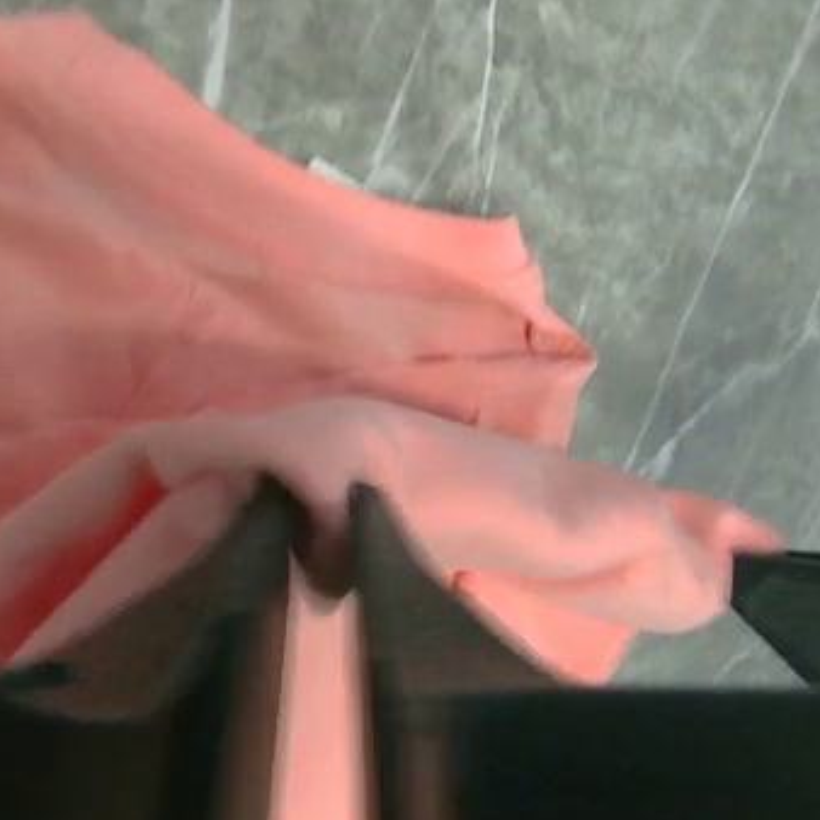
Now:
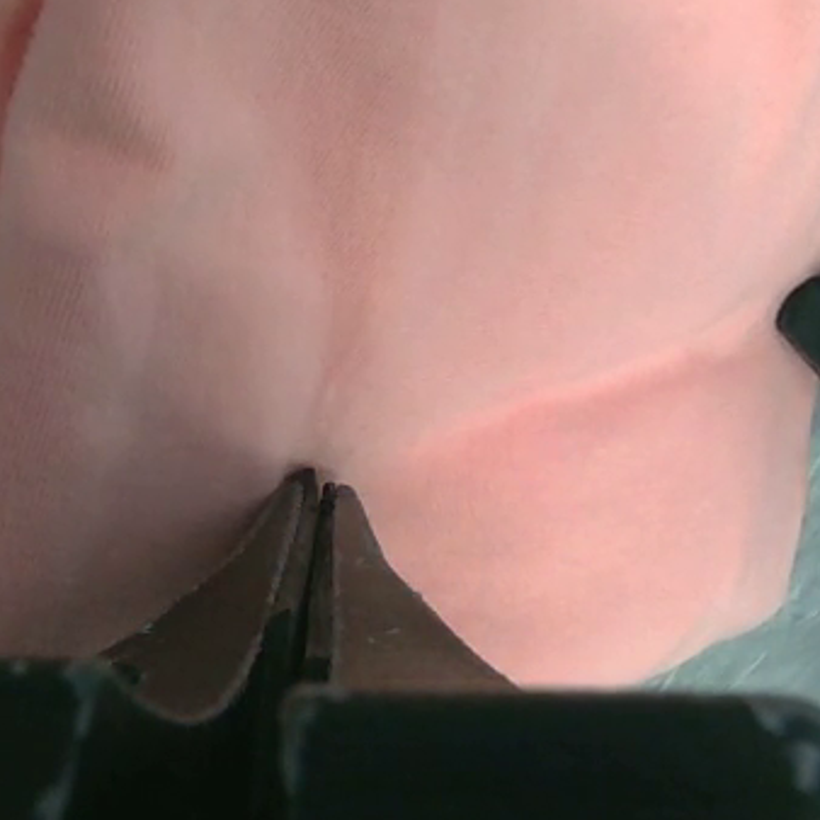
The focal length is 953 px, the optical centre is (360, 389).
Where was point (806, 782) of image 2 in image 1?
on the gripper
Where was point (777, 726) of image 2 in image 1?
on the gripper
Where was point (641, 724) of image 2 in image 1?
on the gripper
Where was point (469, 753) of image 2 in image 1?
on the gripper
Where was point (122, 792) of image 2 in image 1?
on the gripper
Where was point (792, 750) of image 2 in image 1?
on the gripper
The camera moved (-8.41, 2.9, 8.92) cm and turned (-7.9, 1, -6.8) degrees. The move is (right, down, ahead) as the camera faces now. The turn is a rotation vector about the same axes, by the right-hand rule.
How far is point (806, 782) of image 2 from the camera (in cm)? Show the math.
Same point in image 1: it moves with the camera, so can't triangulate
Depth by eye ≈ 3.1 cm
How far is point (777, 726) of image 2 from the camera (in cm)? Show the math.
Same point in image 1: it moves with the camera, so can't triangulate
Depth by eye ≈ 3.3 cm
